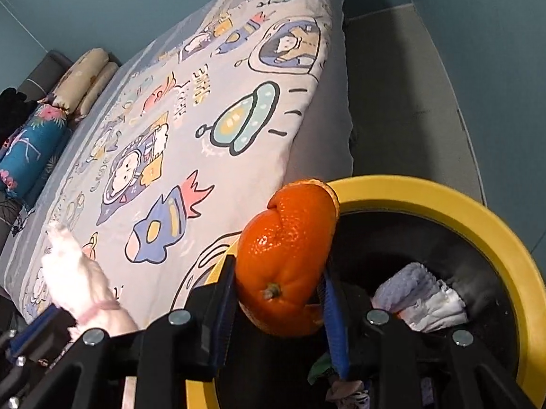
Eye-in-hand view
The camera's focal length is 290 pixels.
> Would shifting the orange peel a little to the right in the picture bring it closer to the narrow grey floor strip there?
Yes.
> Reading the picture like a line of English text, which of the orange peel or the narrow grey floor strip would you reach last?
The narrow grey floor strip.
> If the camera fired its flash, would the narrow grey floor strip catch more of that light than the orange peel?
No.
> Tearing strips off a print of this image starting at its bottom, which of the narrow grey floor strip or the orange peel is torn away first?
The orange peel.
